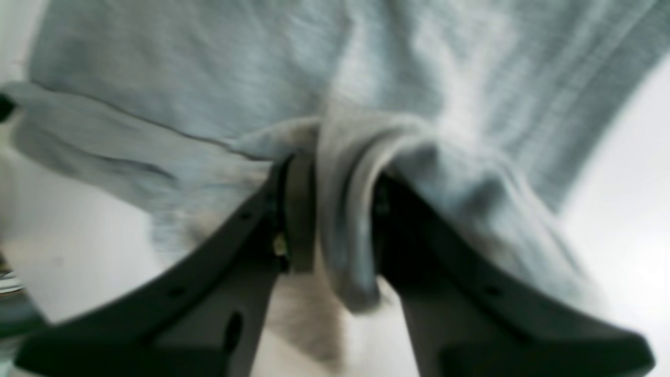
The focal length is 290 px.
- further back: pixel (647,118) or pixel (61,206): pixel (61,206)
- further back: pixel (574,187) or pixel (16,289): pixel (16,289)
- further back: pixel (638,135) or pixel (104,217): pixel (104,217)
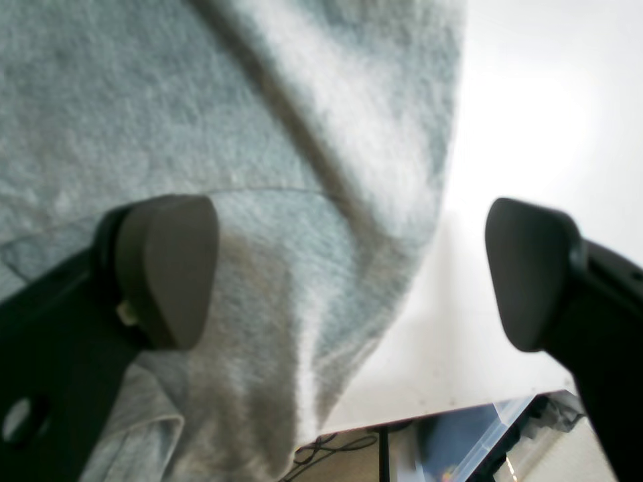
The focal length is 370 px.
- further back: pixel (447,325) or pixel (316,56): pixel (447,325)
